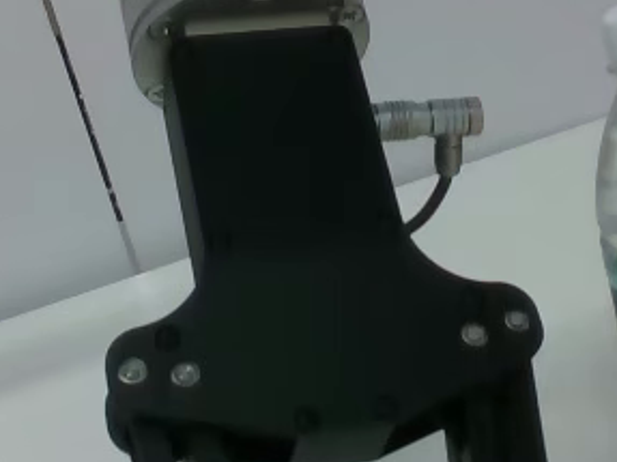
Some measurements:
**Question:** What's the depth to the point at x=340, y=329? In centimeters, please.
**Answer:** 27.1

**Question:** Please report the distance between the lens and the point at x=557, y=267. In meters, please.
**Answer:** 0.708

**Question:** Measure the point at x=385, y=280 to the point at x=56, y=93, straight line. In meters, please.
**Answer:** 0.610

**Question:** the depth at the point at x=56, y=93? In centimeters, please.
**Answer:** 85.2

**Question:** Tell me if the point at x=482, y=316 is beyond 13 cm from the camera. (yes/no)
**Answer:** Yes.

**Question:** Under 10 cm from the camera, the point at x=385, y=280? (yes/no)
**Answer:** No.

